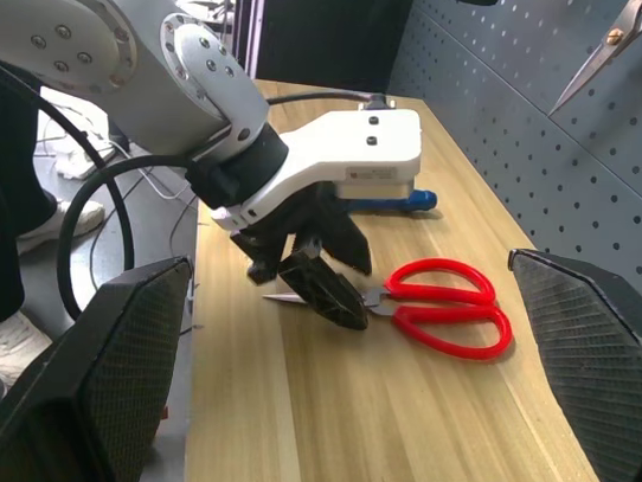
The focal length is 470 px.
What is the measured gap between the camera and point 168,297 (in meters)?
0.091

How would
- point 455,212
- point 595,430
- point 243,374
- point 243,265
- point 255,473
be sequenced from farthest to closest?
point 455,212 → point 243,265 → point 243,374 → point 255,473 → point 595,430

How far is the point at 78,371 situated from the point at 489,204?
1.407 ft

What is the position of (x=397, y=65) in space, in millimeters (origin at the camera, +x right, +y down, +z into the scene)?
(114, -262, 687)

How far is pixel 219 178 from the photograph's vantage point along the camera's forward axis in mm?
228

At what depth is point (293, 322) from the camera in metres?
0.291

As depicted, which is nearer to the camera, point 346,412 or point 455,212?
point 346,412

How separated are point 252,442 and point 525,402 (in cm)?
16.3

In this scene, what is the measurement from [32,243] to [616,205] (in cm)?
113.0

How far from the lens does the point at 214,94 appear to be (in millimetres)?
209

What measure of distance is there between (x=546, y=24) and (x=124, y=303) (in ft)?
1.398

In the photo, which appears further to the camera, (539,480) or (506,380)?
(506,380)

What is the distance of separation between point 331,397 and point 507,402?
10.7 cm

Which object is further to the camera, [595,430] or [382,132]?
[382,132]

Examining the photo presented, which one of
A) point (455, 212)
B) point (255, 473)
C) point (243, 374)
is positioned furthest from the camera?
point (455, 212)

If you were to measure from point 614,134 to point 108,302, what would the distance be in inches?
13.87

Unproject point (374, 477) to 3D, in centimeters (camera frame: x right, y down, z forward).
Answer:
(2.6, 11.6, 22.8)

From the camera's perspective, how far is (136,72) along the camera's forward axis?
0.188 m

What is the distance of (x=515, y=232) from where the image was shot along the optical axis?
412mm

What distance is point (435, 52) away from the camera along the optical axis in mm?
575

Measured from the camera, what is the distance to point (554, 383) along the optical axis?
8.7cm

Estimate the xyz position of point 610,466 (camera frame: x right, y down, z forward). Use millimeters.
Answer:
(44, 34, 72)

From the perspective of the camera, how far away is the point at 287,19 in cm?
69.9
